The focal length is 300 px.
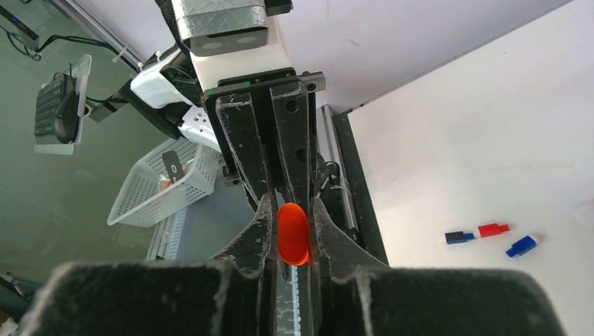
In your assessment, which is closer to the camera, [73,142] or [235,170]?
[235,170]

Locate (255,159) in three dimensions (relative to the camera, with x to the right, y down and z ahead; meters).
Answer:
(-0.028, -0.005, 0.189)

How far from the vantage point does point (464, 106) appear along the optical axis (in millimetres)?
536

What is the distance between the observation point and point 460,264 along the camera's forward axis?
39.7cm

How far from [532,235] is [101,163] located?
1243mm

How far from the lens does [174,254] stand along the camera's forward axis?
2.452 ft

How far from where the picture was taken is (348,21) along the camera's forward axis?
2.066 ft

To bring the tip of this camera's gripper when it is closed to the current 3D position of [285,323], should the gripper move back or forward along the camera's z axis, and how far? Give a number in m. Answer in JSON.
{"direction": "back", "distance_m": 0.087}

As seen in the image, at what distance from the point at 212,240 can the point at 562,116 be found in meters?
0.688

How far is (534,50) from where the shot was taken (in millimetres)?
524

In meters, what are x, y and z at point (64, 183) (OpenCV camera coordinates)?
(-0.804, 0.053, 1.024)

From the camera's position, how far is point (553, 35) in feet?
1.706

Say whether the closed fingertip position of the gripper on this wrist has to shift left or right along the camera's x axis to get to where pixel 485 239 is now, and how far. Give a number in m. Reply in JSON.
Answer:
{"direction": "right", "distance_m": 0.248}

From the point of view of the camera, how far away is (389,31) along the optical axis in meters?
0.645

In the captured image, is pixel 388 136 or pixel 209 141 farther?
pixel 388 136

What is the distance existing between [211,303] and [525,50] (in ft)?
2.259

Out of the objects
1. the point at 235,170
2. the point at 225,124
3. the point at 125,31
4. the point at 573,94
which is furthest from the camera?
the point at 125,31

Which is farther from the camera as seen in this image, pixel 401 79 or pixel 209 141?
pixel 401 79

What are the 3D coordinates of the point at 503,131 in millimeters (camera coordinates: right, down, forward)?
(320, -58, 469)

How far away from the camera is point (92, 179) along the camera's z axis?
1.074 metres

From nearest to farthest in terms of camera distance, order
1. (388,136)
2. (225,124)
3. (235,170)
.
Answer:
1. (225,124)
2. (235,170)
3. (388,136)

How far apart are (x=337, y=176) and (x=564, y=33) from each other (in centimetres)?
45.6

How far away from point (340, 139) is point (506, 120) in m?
0.305

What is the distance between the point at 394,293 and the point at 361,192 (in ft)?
1.747

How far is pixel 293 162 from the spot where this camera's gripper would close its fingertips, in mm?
46

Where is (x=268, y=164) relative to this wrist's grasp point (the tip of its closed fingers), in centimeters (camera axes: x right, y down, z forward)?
(-1.9, -2.0, 4.8)

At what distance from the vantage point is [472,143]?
0.487 metres
